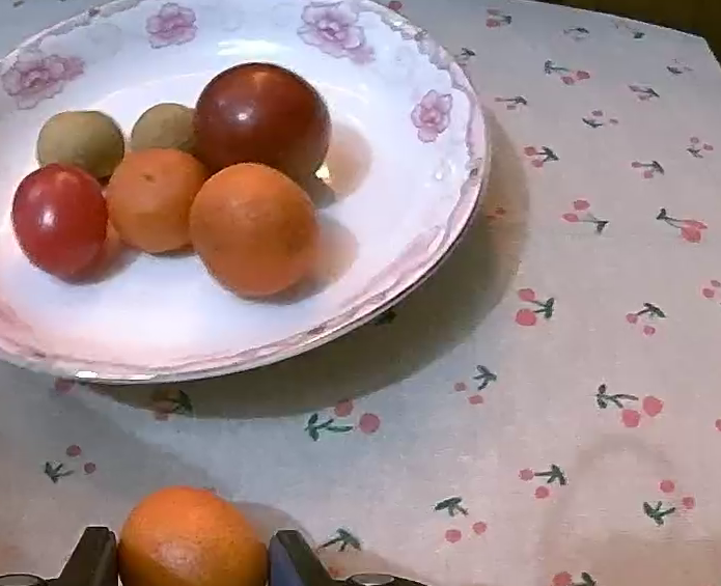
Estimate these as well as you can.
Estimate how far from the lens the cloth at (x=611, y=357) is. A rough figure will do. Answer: approximately 21 cm
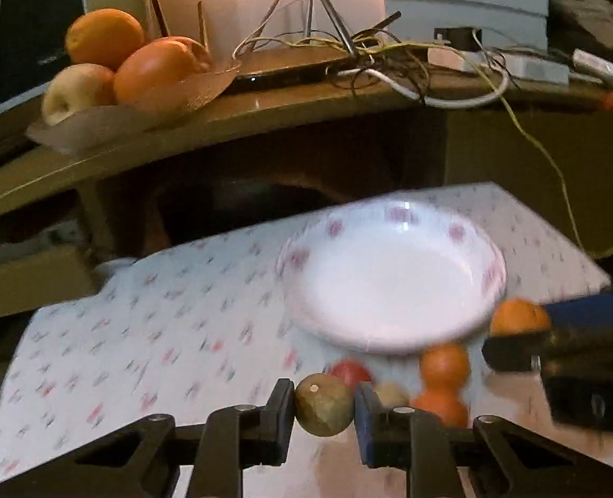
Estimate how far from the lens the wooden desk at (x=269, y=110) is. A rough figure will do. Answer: approximately 36 cm
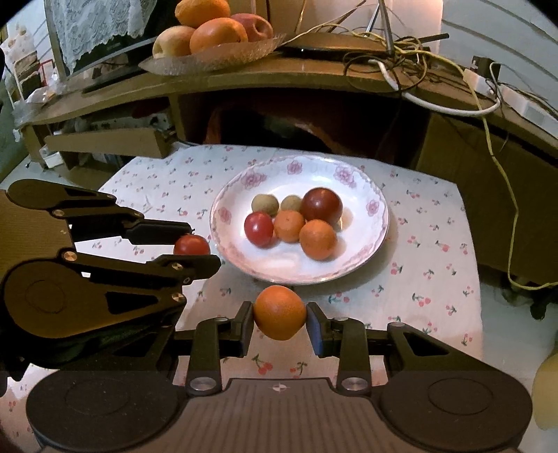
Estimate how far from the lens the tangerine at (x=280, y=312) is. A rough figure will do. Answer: approximately 13 cm
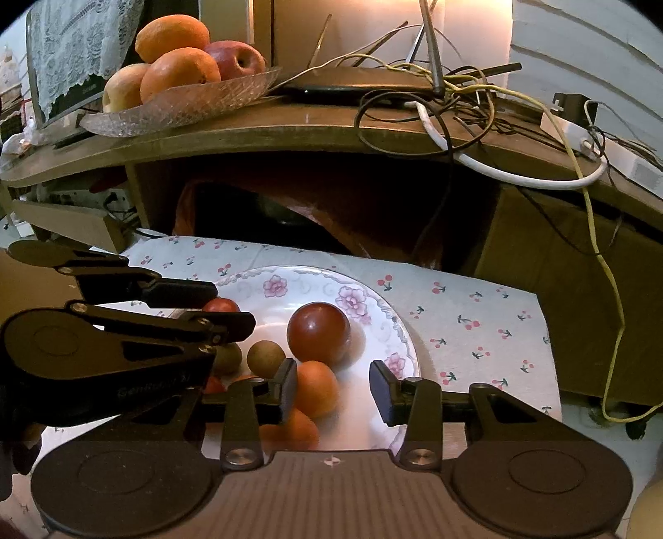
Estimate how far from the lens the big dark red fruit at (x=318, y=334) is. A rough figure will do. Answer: approximately 18 cm
